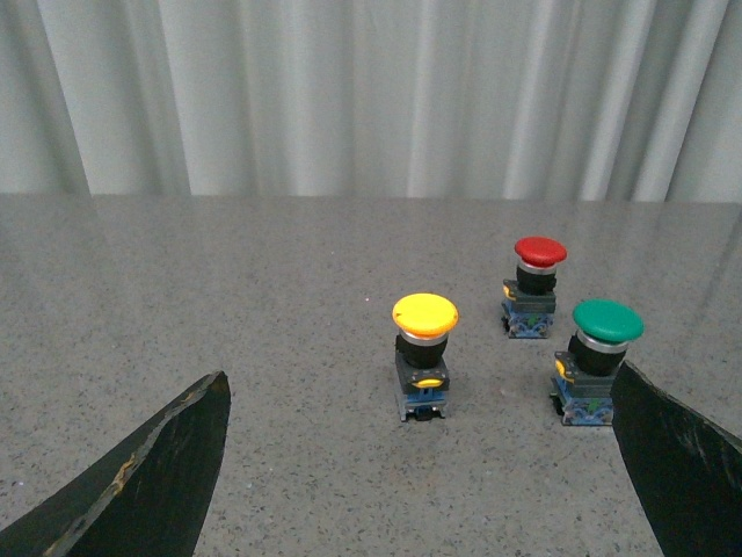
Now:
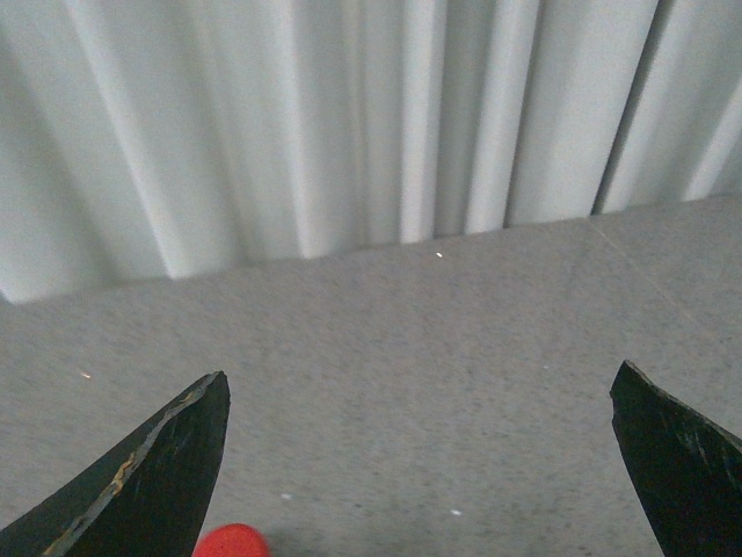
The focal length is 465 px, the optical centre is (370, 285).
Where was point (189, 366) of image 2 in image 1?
[434, 230]
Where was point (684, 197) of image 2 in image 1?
out of view
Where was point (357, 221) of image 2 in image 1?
[550, 171]
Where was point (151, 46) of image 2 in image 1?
[450, 17]
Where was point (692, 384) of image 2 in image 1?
out of view
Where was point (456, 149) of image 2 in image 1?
[639, 122]
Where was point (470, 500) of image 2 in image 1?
[666, 307]
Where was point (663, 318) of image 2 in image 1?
out of view
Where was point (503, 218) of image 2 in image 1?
[670, 188]
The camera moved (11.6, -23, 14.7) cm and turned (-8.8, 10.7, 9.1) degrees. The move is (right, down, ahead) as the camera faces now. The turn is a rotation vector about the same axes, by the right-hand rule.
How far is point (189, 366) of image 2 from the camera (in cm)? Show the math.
Same point in image 1: (434, 230)
Lens distortion: small
Corrected for the turn = (434, 230) rotated by (8.8, -10.7, -9.1) degrees = (332, 154)
Disparity in y = 154 - 366 = -212 px
Pixels from centre = 154 - 285 = -131 px
Depth = (focal length * move down - pixels from centre * move ahead) / disparity = (465 * (-23) - (-131) * 14.7) / (-212) = (-10695 - (-1925.7)) / (-212) = -8769.3 / (-212) = 41.4 cm
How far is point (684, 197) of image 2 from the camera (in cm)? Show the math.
Same point in image 1: out of view, so can't triangulate
Estimated depth ~ 62.5 cm
